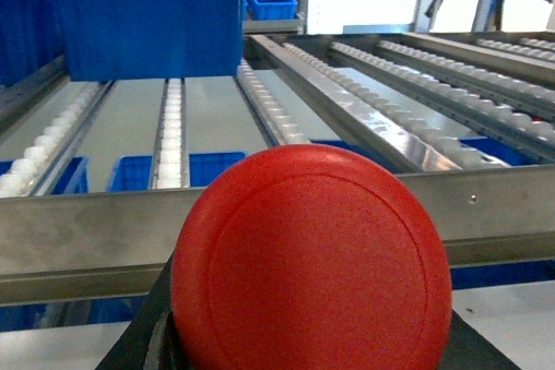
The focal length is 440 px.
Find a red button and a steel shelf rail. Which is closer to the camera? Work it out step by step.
Red button: pixel (310, 269), depth ≈ 6.3 cm
Steel shelf rail: pixel (18, 237), depth ≈ 34.2 cm
Depths: 6.3 < 34.2
Closer: red button
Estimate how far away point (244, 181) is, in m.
0.066
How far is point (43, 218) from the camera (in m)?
0.339
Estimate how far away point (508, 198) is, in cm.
38.7
